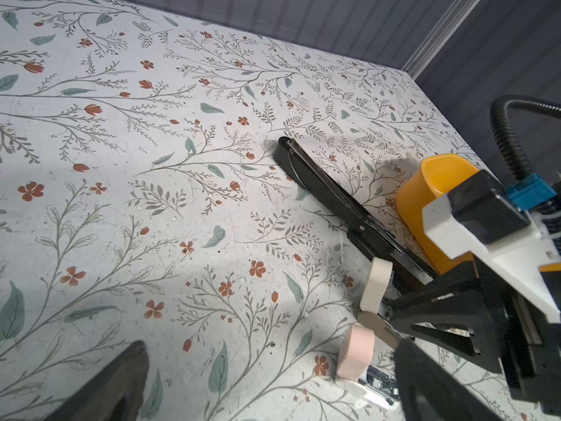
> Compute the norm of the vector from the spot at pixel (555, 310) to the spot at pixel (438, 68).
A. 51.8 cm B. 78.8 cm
B
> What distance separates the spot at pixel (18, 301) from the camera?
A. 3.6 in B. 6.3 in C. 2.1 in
B
